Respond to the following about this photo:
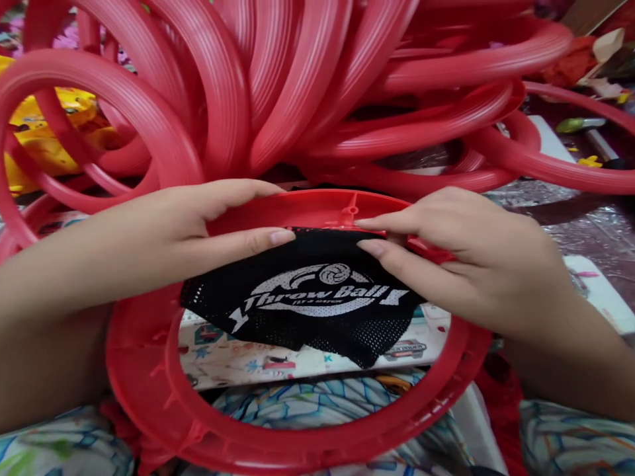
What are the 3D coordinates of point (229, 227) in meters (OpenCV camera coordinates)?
(-0.059, -0.009, 0.140)

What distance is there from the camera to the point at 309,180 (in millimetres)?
309

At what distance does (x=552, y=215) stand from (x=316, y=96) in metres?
0.346

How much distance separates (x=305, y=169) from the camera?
0.306 meters

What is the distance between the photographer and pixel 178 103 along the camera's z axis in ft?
0.598

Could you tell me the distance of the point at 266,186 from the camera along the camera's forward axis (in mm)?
136

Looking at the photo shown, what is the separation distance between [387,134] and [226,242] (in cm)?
20.5

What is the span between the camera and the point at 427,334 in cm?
22.2

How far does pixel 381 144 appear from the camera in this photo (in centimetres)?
21.3

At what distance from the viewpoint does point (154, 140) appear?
0.183 m

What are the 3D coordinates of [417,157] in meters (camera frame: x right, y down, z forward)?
(0.151, -0.162, 0.327)

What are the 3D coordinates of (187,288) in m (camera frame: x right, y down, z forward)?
(-0.083, 0.043, 0.134)

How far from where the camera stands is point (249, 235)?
4.76 inches

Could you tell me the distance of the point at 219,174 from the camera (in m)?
0.210
